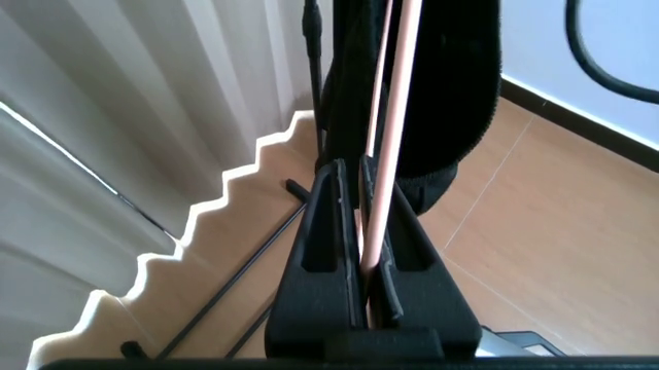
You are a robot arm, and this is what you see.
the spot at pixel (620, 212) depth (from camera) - 123.2 cm
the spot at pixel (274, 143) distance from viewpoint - 135.2 cm
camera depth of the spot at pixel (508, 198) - 129.8 cm
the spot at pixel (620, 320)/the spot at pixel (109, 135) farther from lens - the spot at pixel (620, 320)
